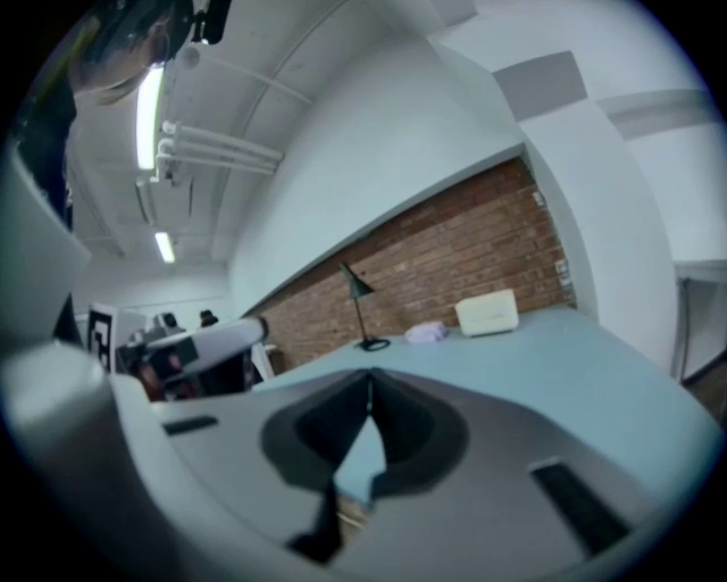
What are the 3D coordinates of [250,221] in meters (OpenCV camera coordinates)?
(-1.849, -0.990, 2.350)

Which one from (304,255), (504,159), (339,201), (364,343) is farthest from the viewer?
(304,255)

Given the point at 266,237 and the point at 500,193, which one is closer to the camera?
the point at 500,193

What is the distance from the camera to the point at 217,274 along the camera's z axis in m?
3.80

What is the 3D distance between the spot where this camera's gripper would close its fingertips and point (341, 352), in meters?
0.90

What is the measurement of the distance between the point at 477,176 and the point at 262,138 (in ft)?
7.55

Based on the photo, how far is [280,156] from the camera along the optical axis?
5.147 feet

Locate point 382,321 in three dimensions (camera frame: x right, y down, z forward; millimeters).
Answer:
(101, 240, 1061)

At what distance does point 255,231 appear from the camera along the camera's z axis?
2182 mm

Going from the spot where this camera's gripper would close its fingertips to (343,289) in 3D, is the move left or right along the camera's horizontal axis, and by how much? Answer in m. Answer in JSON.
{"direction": "left", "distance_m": 0.162}

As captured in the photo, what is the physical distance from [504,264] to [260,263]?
2.46 m

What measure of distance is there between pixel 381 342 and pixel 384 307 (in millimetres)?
228

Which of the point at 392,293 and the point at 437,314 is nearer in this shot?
the point at 437,314

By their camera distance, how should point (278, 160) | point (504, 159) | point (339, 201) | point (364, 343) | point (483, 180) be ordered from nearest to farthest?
1. point (504, 159)
2. point (483, 180)
3. point (364, 343)
4. point (339, 201)
5. point (278, 160)

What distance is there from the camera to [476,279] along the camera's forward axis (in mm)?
708

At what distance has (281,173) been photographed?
5.280ft

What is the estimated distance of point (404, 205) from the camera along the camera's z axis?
0.81 meters

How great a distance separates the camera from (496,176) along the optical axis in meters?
0.59

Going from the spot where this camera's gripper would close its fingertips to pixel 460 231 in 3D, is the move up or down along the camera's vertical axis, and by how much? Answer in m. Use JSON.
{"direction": "up", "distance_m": 0.298}

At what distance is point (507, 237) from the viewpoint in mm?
606

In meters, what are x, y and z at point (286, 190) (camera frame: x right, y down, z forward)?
(-0.800, -0.934, 1.516)

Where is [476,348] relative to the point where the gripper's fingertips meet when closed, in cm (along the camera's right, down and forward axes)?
(35.6, 15.4, 36.3)

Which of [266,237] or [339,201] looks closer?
[339,201]

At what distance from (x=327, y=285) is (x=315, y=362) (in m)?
0.66

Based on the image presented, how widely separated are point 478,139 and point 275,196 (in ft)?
6.38

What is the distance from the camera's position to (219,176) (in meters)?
1.76

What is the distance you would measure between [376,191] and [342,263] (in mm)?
450
